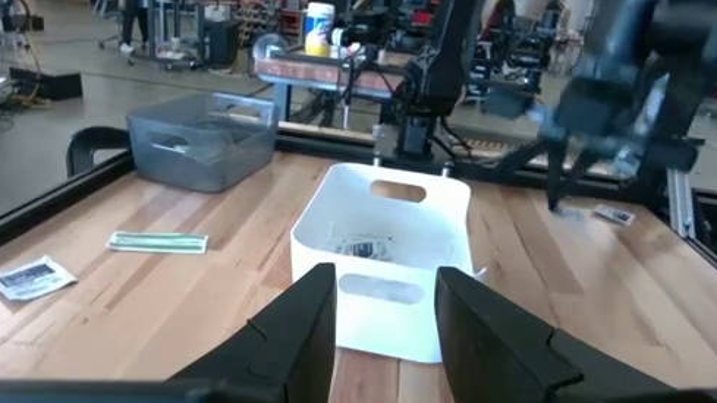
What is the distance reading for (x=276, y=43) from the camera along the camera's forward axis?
196.1cm

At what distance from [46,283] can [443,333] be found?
0.395 metres

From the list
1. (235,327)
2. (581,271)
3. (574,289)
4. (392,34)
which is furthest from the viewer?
(392,34)

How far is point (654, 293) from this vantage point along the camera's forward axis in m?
0.483

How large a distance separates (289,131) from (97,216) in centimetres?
38.1

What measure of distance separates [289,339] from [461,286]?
0.130 feet

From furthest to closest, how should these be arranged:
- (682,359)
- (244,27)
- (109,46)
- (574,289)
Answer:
(109,46) → (244,27) → (574,289) → (682,359)

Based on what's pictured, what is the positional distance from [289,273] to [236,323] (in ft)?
0.276

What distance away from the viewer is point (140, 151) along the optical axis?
22.77 inches

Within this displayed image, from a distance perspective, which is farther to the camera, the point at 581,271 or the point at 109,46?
the point at 109,46

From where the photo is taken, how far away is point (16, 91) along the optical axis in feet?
11.678

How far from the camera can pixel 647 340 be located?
405 millimetres

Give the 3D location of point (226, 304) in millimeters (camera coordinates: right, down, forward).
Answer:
(-108, 84, 385)

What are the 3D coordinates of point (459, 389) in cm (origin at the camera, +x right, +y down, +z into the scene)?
(1.9, 3.6, 8.9)

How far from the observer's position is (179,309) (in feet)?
1.213

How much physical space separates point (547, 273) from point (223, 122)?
487 mm

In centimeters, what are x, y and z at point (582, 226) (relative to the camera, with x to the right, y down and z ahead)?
(29.3, 3.3, 62.4)

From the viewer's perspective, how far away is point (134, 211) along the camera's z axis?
20.23 inches

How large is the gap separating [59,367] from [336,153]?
1.724 ft

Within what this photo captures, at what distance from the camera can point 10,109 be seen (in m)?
3.642

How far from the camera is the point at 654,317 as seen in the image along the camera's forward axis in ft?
1.449

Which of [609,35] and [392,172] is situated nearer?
[609,35]

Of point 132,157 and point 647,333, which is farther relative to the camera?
point 132,157
